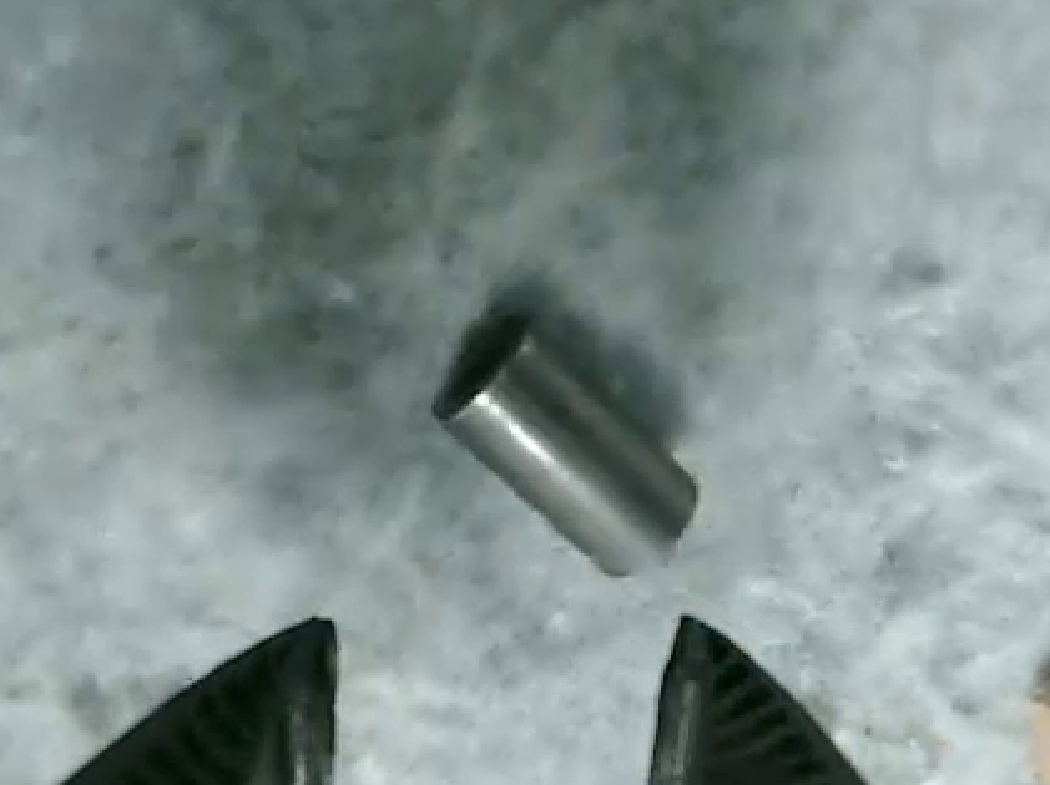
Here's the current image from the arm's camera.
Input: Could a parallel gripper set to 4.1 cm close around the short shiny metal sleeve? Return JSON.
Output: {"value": true}
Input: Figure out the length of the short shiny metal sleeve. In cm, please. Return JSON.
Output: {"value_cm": 4.1}
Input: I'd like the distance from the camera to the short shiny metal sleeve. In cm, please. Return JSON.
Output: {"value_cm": 15.4}
